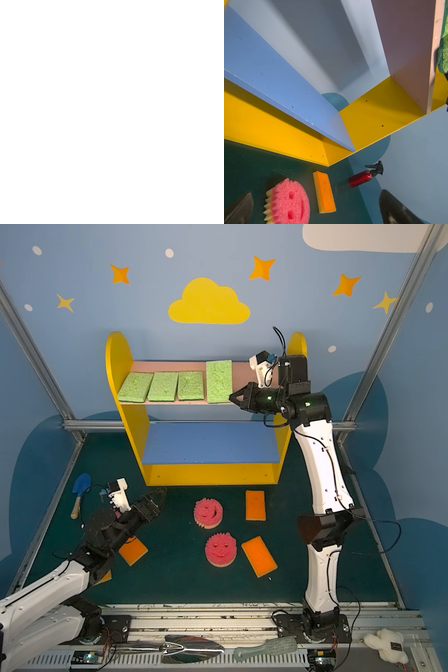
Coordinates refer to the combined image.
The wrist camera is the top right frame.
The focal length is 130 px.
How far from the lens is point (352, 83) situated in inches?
25.83

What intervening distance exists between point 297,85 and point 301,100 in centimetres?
5.1

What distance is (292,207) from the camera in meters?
0.235

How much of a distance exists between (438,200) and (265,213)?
0.740 m

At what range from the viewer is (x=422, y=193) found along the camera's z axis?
0.642 meters

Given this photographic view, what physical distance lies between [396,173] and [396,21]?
0.668 m

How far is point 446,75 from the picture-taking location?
31.0cm

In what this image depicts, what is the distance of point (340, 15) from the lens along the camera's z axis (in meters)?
0.440

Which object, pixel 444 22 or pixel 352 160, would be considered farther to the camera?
pixel 352 160

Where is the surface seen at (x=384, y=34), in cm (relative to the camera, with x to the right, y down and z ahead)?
(12.6, -19.5, 38.9)

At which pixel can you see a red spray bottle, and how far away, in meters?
(360,178), 0.627 meters

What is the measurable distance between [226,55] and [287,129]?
0.888 ft

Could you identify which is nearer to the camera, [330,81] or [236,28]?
[236,28]

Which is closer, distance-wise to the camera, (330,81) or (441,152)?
(330,81)

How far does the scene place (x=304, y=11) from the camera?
1.293 feet

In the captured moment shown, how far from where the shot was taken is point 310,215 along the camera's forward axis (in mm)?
309

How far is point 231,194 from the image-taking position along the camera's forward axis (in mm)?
183

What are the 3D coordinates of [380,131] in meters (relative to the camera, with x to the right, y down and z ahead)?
(0.157, 0.070, 0.491)
